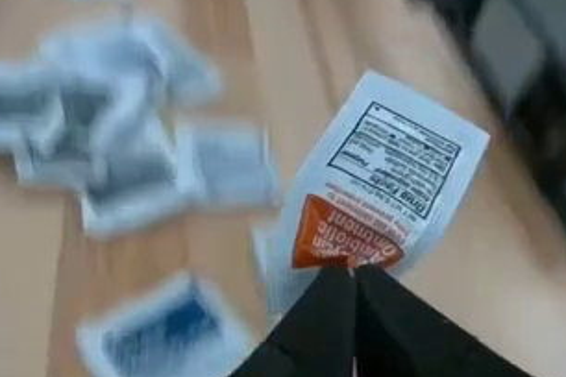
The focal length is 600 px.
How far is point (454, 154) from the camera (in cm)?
12.5
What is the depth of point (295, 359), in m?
0.07
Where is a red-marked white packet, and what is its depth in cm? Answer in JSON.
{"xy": [380, 185], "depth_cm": 11.6}
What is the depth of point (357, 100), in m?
0.13
